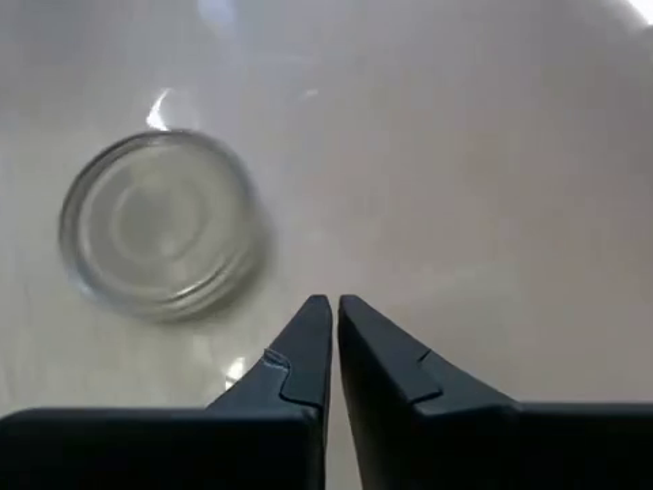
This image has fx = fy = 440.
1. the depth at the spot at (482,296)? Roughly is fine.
Looks like 22 centimeters.
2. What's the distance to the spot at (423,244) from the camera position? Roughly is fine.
23 centimeters or so.
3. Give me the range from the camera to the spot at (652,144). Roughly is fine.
Around 25 centimeters.
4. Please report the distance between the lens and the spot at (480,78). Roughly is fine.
Around 26 centimeters.
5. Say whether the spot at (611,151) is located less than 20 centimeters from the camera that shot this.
no
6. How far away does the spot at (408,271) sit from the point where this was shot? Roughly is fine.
Approximately 22 centimeters.
